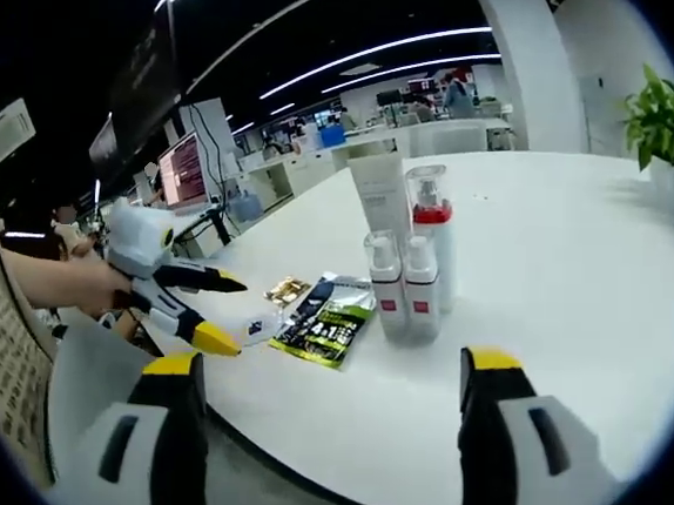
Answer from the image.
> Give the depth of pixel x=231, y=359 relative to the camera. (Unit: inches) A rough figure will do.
about 12 in
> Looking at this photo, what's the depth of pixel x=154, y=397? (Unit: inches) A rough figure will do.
about 2 in
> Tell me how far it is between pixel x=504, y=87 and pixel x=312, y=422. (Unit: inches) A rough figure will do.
about 236 in
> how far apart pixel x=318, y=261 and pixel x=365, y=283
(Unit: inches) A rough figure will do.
about 5 in
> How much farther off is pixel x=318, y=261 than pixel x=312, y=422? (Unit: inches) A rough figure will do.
about 11 in
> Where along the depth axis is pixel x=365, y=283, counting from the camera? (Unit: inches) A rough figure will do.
about 14 in
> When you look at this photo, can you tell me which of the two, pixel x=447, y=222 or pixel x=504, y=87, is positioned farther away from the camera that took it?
pixel x=504, y=87
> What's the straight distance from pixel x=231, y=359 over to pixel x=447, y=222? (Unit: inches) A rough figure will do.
about 12 in
